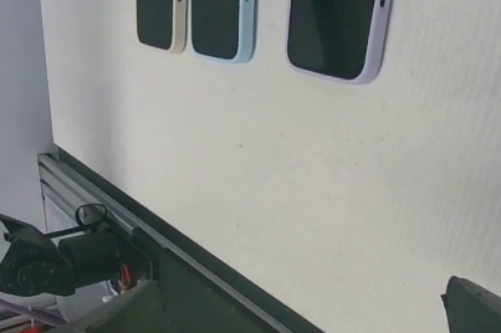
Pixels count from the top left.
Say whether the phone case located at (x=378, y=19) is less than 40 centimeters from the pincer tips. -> yes
